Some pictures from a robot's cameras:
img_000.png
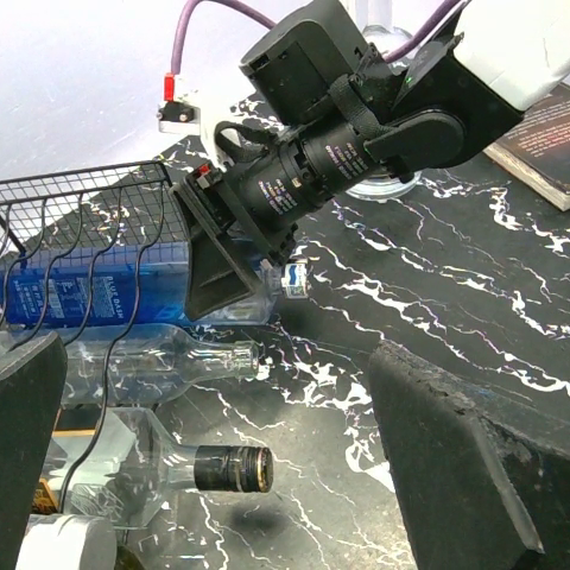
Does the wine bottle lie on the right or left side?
Left
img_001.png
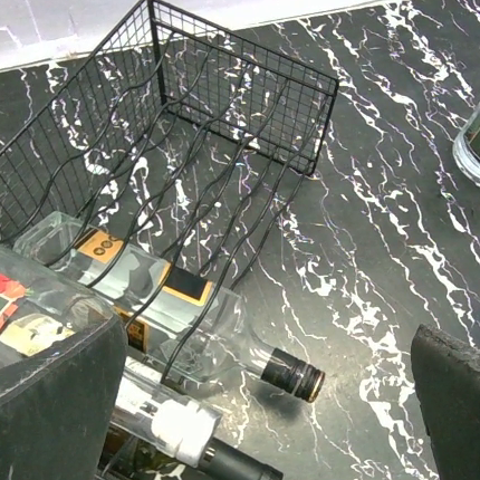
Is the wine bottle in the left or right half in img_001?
Left
